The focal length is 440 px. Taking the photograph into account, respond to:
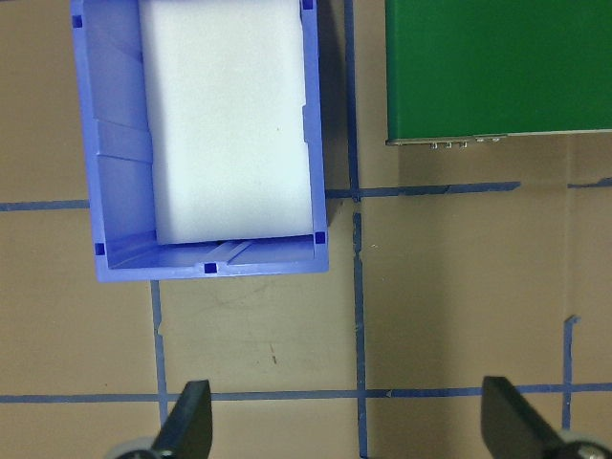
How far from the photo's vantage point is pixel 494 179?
19.47 inches

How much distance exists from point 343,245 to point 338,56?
210mm

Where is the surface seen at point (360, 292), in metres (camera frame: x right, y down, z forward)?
(0.060, 0.073, 0.516)

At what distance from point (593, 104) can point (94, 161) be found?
17.91 inches

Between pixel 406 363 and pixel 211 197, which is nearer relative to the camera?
pixel 211 197

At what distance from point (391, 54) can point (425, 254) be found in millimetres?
220

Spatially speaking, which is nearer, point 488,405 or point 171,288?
point 488,405

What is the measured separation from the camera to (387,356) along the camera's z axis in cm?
52.2

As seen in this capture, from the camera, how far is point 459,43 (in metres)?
0.416

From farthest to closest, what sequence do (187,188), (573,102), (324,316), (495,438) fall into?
1. (324,316)
2. (187,188)
3. (573,102)
4. (495,438)

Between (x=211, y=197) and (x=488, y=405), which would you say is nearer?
(x=488, y=405)

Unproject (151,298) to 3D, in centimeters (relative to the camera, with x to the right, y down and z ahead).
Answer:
(-19.0, 8.3, 53.0)

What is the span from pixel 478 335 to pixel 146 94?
45.8 centimetres

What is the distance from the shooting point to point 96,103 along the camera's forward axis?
37.7 centimetres

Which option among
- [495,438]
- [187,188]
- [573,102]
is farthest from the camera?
[187,188]

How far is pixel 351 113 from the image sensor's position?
1.624 feet

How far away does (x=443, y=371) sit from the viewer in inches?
20.50

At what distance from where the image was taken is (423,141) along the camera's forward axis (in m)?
0.425

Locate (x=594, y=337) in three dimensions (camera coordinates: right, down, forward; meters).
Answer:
(0.327, 0.123, 0.507)

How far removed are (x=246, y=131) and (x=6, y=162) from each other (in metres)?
0.297

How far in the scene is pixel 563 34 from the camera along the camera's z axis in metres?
0.411

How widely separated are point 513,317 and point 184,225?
38.7 centimetres

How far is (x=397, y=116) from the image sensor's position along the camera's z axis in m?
0.427
